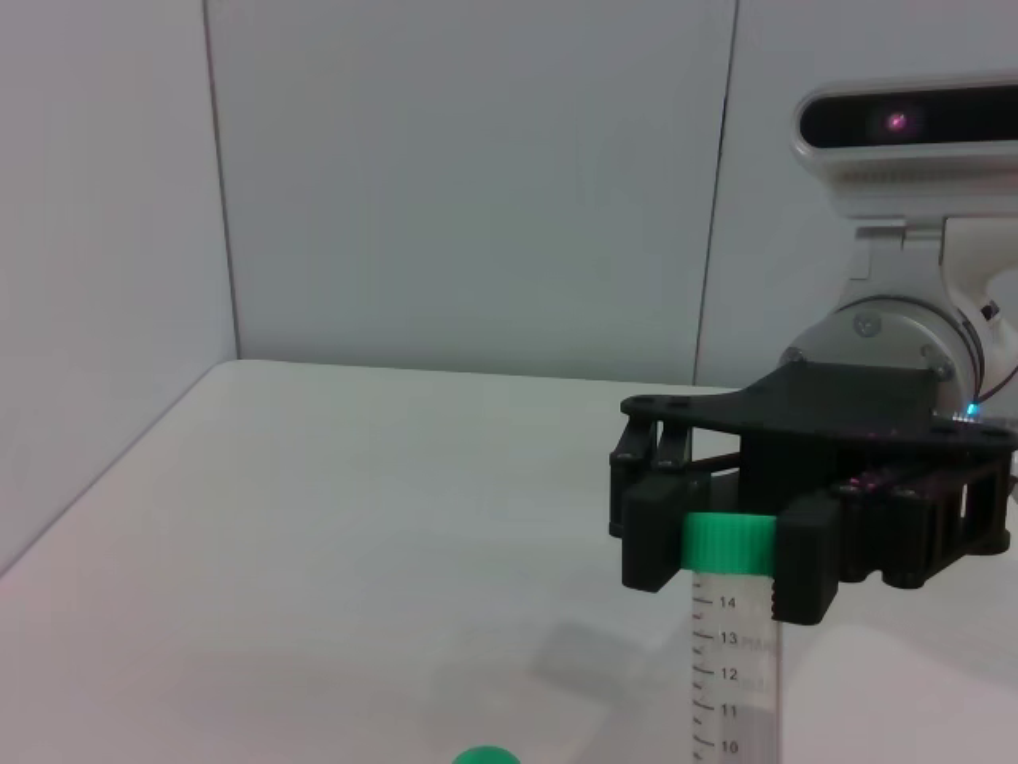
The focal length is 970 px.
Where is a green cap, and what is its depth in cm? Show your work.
Location: (722, 541)
Endpoints: (727, 574), (730, 515)
Apparent span = sqrt((730 - 727)**2 + (574 - 515)**2) = 59 px
True span ~ 1.5 cm
Distance from the camera = focal length * true span / apparent span = 970 * 1.5 / 59 = 24.7 cm
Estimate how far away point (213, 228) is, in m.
0.744
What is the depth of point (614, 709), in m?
0.445
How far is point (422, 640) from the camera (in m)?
0.484
